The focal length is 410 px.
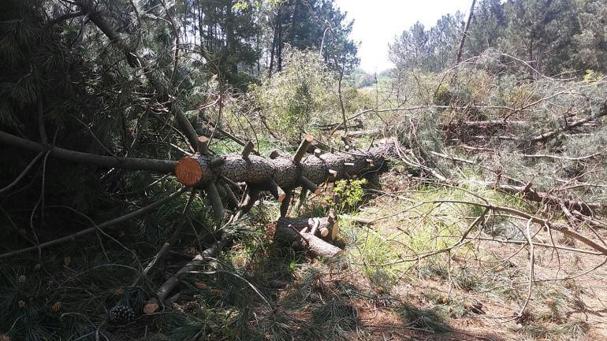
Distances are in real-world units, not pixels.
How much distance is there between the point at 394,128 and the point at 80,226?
4.66 meters

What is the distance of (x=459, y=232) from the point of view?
3902 millimetres

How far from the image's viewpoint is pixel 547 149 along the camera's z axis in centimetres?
577

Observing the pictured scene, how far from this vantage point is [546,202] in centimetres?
454

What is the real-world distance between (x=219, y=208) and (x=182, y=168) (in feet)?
1.58

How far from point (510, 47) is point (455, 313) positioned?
50.6 feet

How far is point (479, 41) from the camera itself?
17688mm

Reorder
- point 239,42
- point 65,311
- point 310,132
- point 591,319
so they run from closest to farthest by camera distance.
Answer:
point 65,311, point 591,319, point 310,132, point 239,42

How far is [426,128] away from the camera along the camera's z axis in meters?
6.21

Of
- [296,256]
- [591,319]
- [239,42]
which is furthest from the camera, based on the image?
[239,42]

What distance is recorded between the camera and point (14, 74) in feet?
8.95

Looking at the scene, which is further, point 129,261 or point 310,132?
point 310,132

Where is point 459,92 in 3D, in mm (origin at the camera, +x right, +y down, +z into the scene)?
(2761, -1384, 7191)

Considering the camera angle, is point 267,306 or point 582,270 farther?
point 582,270

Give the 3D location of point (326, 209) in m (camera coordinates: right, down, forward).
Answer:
(0.27, 0.44, 4.66)

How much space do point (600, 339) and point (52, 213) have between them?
13.2 feet

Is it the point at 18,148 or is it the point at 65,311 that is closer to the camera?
the point at 65,311

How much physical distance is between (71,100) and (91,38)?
72 centimetres

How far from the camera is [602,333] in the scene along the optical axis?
2668 mm

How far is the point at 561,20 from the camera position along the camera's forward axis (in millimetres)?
15305

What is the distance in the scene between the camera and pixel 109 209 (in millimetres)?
3434

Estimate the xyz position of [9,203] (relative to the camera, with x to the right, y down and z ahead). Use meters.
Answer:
(-2.21, 0.25, 3.04)

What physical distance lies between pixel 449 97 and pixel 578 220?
3.64 m
